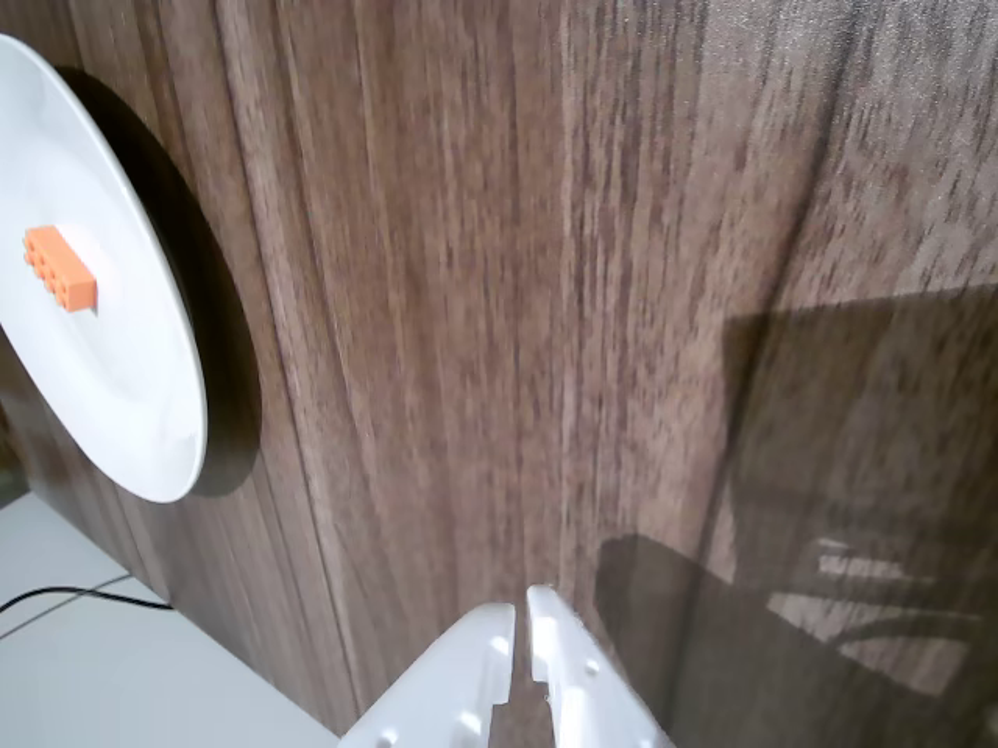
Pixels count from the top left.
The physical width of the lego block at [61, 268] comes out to 0.7 inches.
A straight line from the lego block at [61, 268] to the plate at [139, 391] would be 2.2 inches long.
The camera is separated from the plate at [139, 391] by 9.1 inches.
